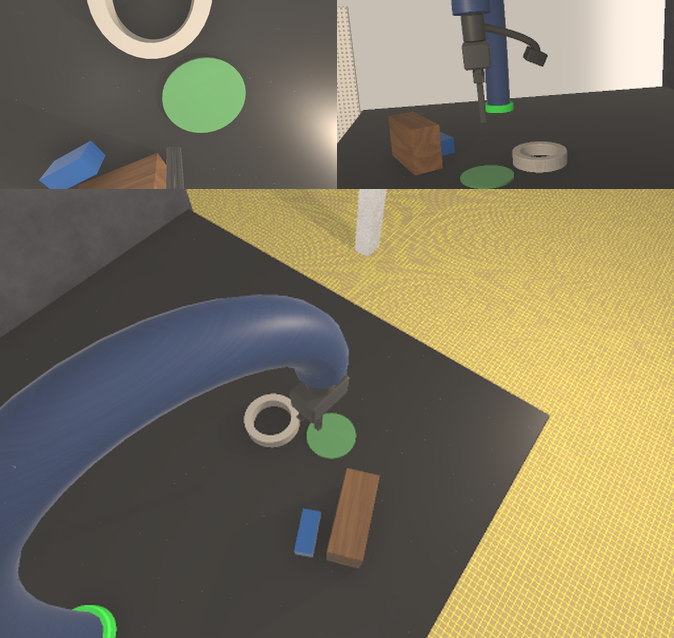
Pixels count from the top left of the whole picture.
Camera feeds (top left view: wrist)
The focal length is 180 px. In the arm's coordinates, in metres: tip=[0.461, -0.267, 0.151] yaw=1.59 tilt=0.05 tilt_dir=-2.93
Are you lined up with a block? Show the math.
Block: pixel (73, 167)
Going straight down, the gripper lands at: (173, 99)
Offset right in the image ≈ -0.120 m
Offset up in the image ≈ -0.080 m
Image right, in the arm's axes = (cos(yaw), sin(yaw)) = (cos(1.59), sin(1.59)) = (-0.019, 1.000)
Image up, in the arm's axes = (-sin(yaw), cos(yaw)) = (-1.000, -0.019)
Move = offset right * image right + offset up * image up = -0.120 * (-0.019, 1.000) + (-0.080) * (-1.000, -0.019) = (0.082, -0.118) m
Target = tip + move = (0.461, -0.267) + (0.082, -0.118) = (0.543, -0.385) m
Length of the move = sqrt(0.082^2 + (-0.118)^2) = 0.144 m
Lined up (within 0.02 m)? 0.144 >= 0.02, so no
